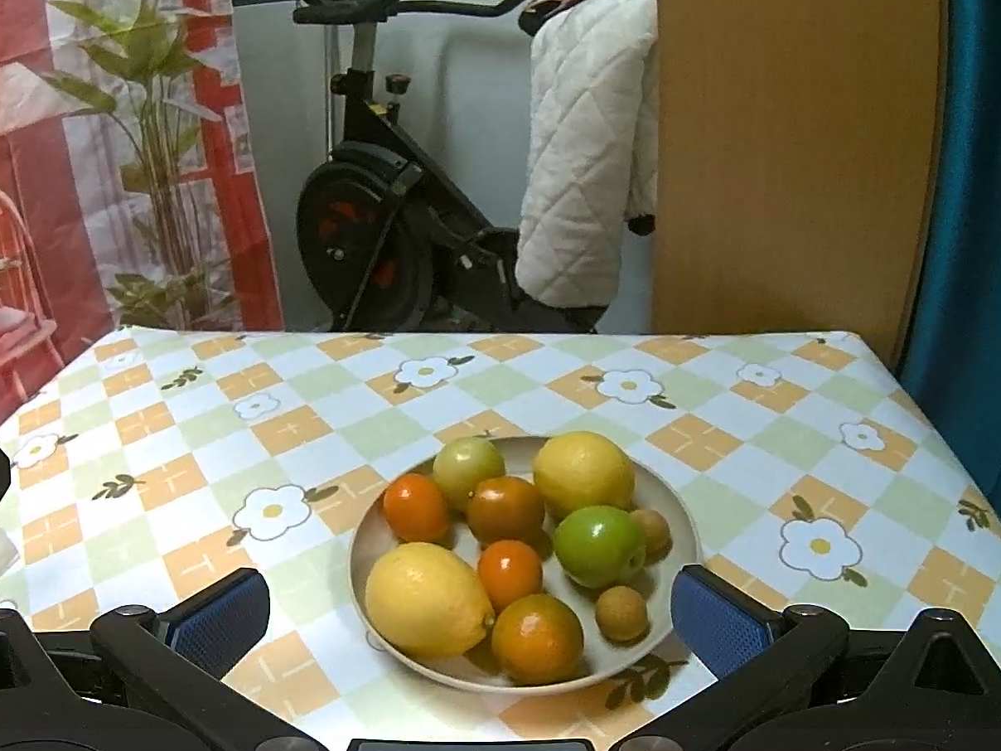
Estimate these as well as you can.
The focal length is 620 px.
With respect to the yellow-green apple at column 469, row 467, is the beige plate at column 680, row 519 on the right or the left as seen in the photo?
right
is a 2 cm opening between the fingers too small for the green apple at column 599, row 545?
yes
